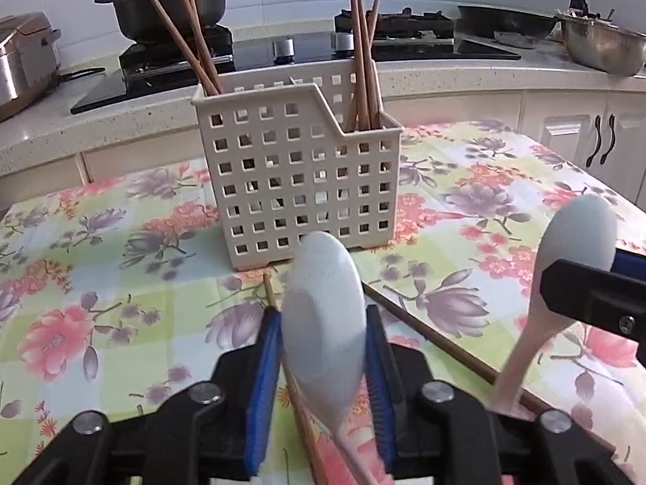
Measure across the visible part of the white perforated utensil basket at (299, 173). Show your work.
True span ≈ 14.3 cm
Edges: (210, 177), (400, 143)
Span in the image = √((400 − 210)² + (177 − 143)²) = 193 px
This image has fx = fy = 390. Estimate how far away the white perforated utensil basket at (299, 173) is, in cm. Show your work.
Distance = focal length × true span / span in the image = 390 × 14.3 / 193 = 28.9 cm
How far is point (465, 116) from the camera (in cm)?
61.8
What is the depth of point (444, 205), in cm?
39.8
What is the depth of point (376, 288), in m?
0.301
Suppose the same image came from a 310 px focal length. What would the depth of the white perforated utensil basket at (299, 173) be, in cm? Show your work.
Distance = focal length × true span / span in the image = 310 × 14.3 / 193 = 23.0 cm
